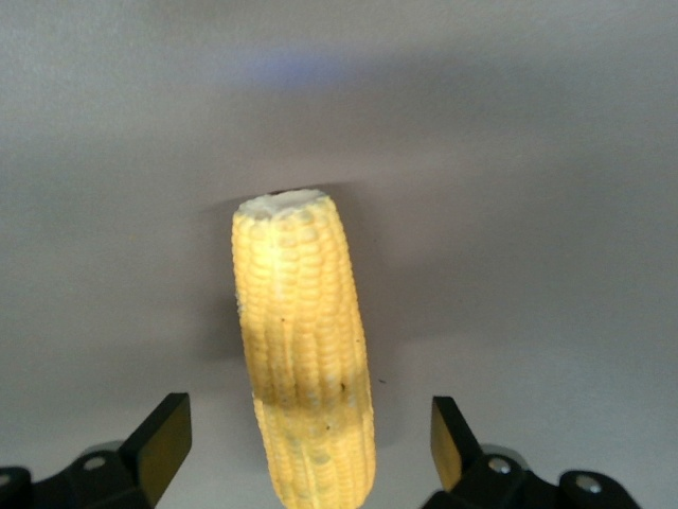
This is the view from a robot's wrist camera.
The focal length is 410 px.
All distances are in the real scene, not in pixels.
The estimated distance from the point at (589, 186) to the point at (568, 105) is 3.7 cm.
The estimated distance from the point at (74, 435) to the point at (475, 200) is 22.8 cm.
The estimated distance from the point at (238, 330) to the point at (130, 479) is 9.3 cm.
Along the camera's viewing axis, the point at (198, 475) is 22.8 cm out.
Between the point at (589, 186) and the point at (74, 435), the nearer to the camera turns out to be the point at (589, 186).
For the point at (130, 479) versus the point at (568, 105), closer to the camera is the point at (130, 479).
